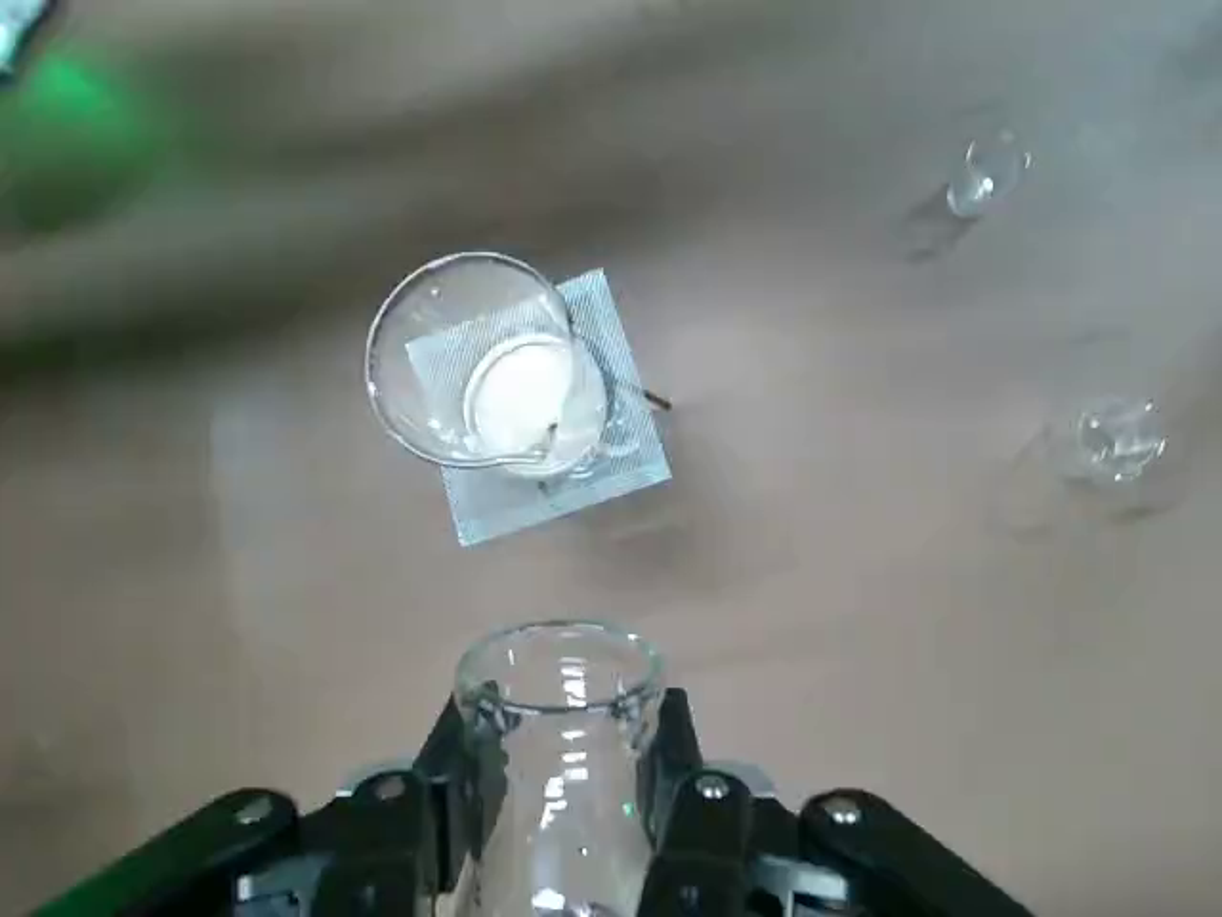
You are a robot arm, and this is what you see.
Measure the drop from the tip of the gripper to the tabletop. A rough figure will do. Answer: 382 millimetres
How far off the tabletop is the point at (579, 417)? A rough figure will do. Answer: 135 millimetres
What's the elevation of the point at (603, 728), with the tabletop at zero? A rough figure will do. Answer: 406 millimetres
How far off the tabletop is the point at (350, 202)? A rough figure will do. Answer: 0 millimetres
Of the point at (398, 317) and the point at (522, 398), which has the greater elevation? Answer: the point at (398, 317)
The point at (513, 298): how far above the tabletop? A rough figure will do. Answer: 238 millimetres
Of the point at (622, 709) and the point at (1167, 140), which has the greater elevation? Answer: the point at (622, 709)
